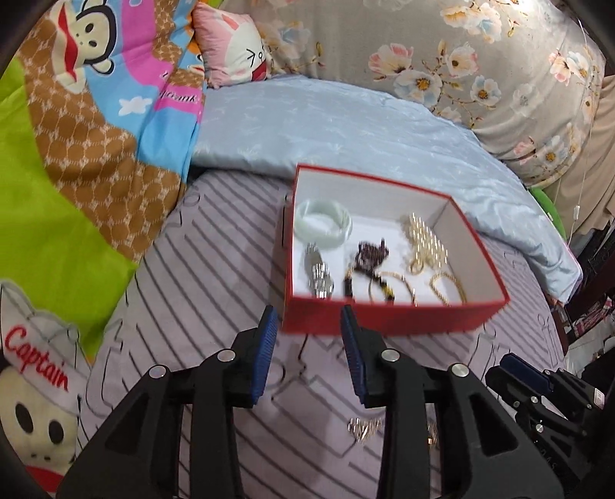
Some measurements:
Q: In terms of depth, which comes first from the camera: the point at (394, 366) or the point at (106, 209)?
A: The point at (394, 366).
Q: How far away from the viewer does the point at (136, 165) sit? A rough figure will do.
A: 272 millimeters.
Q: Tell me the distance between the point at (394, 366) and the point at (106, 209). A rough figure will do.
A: 348 millimeters.
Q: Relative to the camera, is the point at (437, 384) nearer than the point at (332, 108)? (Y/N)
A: Y.
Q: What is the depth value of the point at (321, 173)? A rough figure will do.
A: 277 millimeters.
